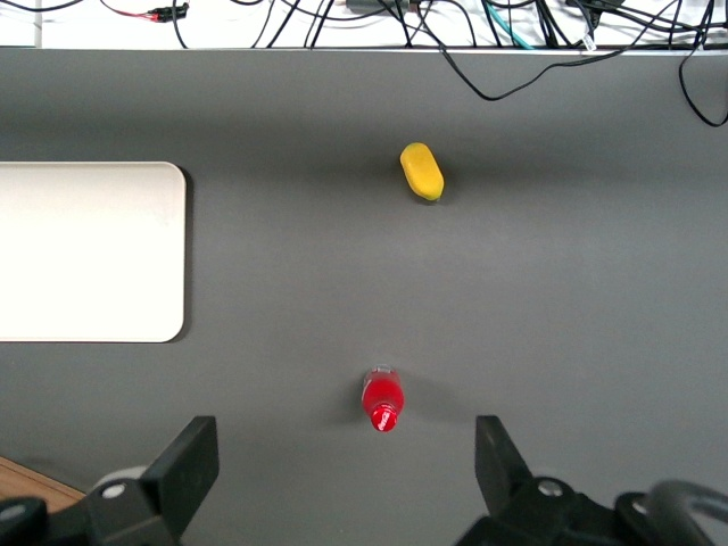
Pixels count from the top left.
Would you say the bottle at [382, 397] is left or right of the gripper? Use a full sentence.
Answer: Relative to my fingers, the bottle at [382, 397] is on my right.
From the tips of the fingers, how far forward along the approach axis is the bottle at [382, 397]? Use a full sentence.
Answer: Measured along the approach axis, the fingertips are short of the bottle at [382, 397] by 323 millimeters.
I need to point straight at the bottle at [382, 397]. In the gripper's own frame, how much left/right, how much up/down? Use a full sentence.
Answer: In the end effector's frame, pointing the fingers straight at the bottle at [382, 397] calls for a shift of 23 millimeters right and 128 millimeters down.
